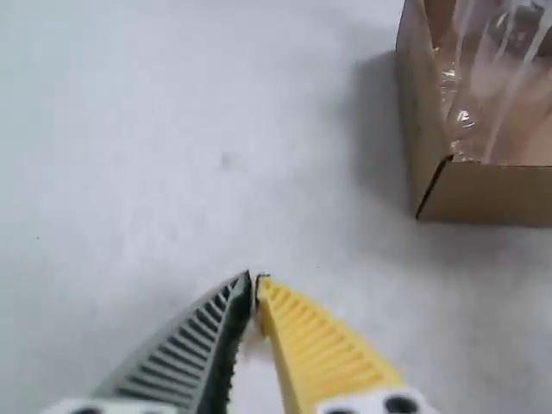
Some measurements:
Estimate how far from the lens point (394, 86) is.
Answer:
about 258 mm
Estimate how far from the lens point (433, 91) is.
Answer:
about 183 mm
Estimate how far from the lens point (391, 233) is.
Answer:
about 199 mm
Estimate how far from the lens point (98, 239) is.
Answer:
about 204 mm
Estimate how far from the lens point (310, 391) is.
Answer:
about 82 mm
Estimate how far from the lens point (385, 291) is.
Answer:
about 183 mm
